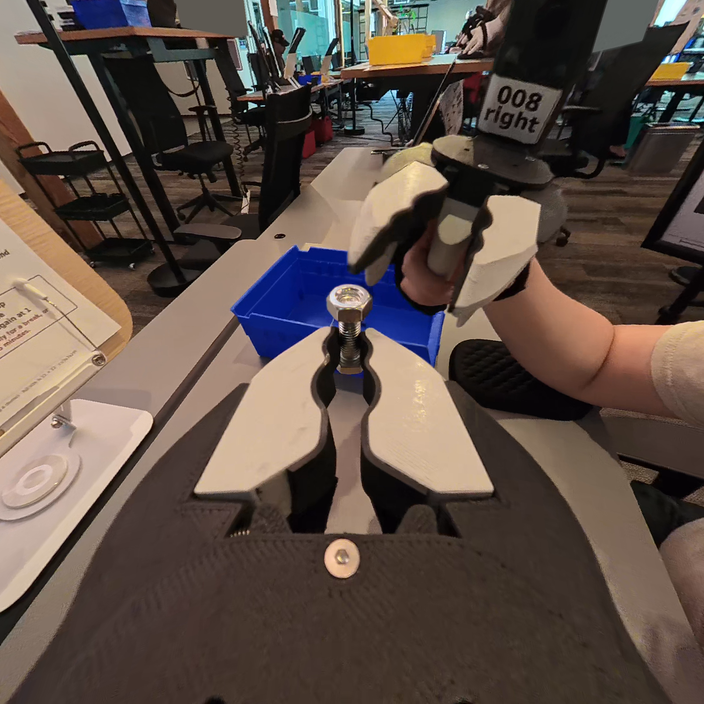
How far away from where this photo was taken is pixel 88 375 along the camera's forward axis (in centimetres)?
29.7

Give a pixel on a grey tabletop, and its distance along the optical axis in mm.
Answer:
(169, 353), 513 mm

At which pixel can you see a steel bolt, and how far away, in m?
(348, 348), 0.134 m

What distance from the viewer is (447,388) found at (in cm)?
9.2

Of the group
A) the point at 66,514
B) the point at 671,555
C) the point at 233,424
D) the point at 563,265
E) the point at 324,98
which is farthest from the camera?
the point at 324,98

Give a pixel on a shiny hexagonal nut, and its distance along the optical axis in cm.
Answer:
(349,302), 11.9 cm

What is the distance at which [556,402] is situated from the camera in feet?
1.27

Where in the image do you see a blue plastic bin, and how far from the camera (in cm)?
(304, 281), 59.7 cm

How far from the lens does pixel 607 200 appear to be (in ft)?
8.82

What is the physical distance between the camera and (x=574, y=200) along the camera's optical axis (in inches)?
107.33

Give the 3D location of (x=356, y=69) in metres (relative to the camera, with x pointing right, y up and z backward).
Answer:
(0.024, 1.463, -1.537)

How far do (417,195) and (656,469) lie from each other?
1.953 ft

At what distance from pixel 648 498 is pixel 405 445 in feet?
1.95

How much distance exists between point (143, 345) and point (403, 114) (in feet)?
16.05

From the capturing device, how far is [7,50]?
3.17 meters

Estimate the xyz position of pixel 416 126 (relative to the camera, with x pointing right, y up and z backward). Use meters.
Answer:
(0.367, 1.279, -1.685)

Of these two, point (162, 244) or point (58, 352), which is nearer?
point (58, 352)

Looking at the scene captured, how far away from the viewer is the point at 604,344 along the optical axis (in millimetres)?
336

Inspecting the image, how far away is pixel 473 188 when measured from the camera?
0.18 m

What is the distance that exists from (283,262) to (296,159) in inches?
39.36

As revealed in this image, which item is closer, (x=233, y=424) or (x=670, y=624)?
(x=233, y=424)
